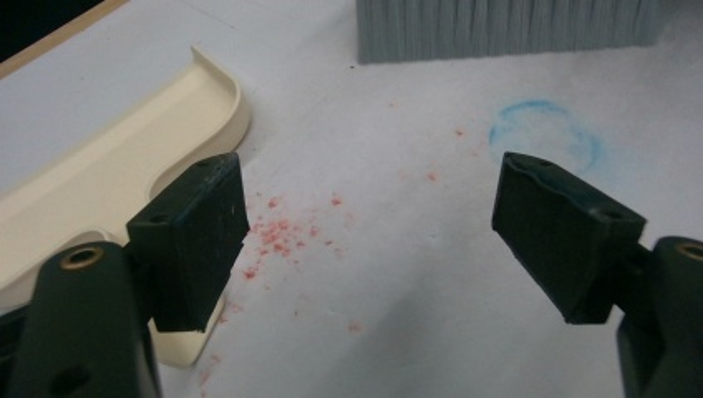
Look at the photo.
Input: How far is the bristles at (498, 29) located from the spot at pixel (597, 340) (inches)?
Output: 6.4 inches
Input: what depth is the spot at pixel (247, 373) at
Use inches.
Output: 5.4 inches
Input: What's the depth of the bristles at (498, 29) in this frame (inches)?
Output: 7.8 inches
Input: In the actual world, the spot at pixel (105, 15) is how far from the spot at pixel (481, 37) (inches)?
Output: 14.0 inches
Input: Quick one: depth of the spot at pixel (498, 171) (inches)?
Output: 6.3 inches
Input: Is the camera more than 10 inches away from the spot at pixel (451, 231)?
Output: Nope
